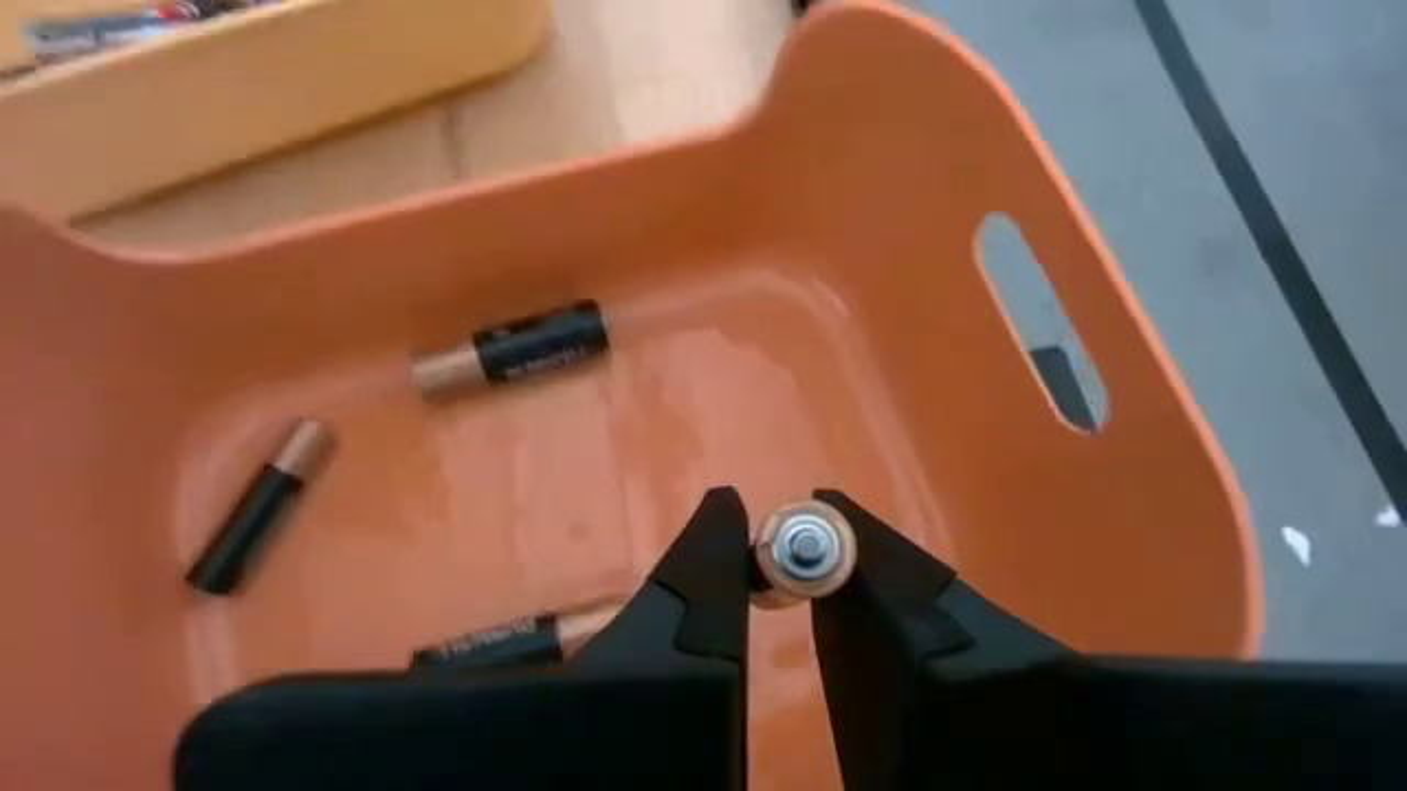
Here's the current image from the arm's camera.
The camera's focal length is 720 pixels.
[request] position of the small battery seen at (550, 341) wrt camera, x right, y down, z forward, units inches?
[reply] (-1.5, -0.6, 6.9)
